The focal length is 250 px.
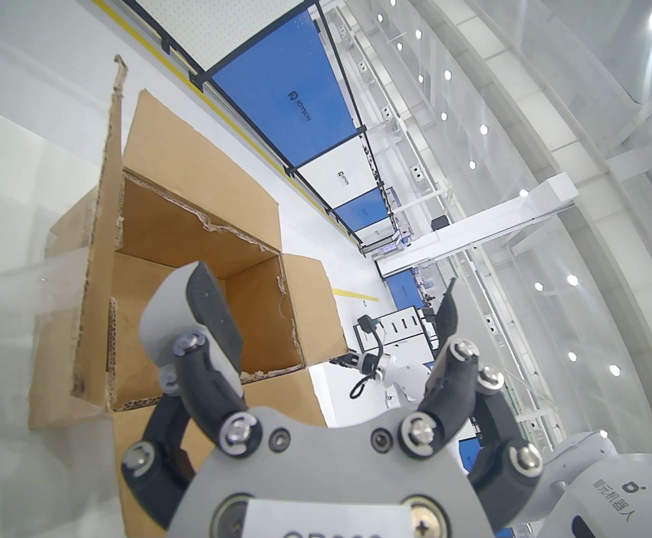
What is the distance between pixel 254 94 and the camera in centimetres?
208.3

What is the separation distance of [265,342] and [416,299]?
604.5 cm

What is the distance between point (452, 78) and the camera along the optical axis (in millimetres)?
5616

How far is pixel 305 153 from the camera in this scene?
2857mm

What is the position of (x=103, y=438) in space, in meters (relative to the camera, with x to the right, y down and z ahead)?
(-0.268, 0.200, 0.263)

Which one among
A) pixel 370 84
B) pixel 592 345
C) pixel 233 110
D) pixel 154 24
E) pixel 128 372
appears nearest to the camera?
pixel 128 372

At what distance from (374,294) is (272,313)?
4.862m

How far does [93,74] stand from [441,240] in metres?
5.633

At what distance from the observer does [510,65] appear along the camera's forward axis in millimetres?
4656

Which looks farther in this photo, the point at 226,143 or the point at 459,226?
the point at 459,226

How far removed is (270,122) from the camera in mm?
2368

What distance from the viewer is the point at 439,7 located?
512.2 centimetres

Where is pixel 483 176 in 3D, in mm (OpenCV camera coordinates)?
(3767, -2304, 5918)

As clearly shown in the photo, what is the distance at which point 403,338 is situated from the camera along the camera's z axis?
2.982 meters

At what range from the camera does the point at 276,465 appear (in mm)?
55

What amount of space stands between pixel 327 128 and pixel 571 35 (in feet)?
14.648

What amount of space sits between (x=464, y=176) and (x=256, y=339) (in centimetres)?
724.1

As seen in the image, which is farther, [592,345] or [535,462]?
[592,345]

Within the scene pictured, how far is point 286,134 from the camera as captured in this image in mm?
2551

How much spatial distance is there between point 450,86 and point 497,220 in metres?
3.584

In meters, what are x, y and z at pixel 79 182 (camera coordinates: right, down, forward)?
(-0.379, -0.130, 0.341)

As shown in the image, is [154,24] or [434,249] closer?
[154,24]

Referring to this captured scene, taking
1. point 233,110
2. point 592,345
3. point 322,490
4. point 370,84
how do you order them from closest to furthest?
point 322,490
point 233,110
point 592,345
point 370,84
